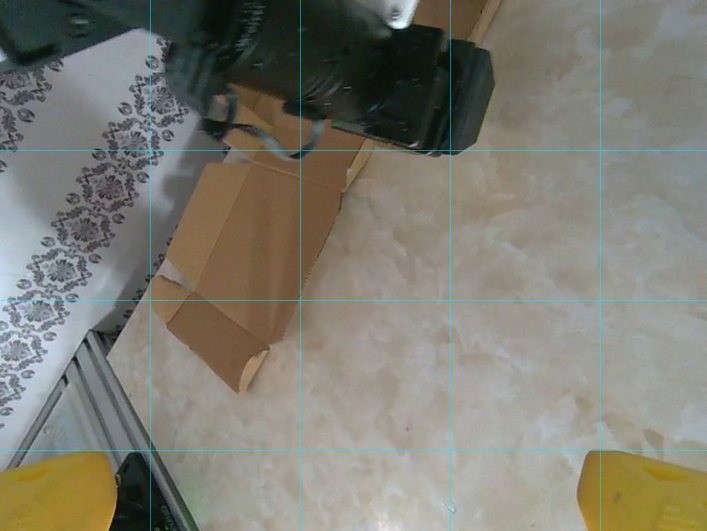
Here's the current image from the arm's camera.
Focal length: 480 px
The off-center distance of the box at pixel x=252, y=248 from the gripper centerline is 8.9cm to the left.
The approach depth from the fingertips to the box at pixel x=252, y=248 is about 37.6cm.
